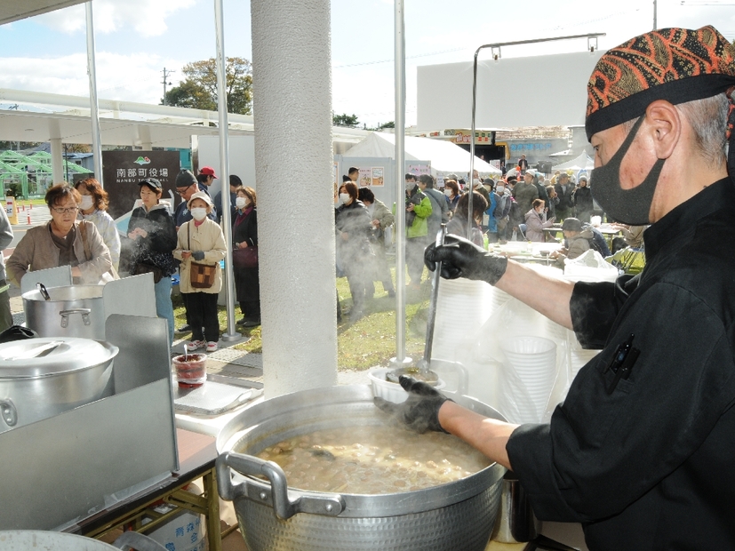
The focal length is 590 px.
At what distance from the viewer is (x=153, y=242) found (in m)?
5.96

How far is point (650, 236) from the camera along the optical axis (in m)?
1.21

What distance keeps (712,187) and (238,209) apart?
23.0 ft

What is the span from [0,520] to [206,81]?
141 ft

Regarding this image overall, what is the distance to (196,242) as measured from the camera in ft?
20.9

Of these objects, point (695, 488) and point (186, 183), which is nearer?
point (695, 488)

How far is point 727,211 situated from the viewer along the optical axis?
3.55 feet

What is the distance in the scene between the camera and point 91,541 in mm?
993

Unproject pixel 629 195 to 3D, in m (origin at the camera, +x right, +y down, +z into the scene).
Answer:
(0.53, -0.16, 1.20)

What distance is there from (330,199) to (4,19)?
11.8 feet

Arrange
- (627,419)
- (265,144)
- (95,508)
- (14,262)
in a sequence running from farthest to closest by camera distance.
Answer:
(14,262) → (265,144) → (95,508) → (627,419)

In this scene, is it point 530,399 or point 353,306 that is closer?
point 530,399

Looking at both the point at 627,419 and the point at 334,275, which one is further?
the point at 334,275

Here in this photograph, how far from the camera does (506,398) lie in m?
2.52

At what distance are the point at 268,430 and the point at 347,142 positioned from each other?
22639 mm

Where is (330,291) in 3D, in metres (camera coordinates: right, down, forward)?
(-0.18, 0.07, 2.77)

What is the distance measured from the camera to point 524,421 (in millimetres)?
2464

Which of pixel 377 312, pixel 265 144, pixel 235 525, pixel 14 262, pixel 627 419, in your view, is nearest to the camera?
pixel 627 419

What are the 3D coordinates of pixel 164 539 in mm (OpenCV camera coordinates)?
(-637, 828, 1848)

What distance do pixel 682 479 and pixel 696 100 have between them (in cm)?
70

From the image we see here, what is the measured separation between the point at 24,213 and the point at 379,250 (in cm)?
2225

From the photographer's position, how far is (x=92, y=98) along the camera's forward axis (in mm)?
6980

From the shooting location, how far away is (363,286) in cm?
918
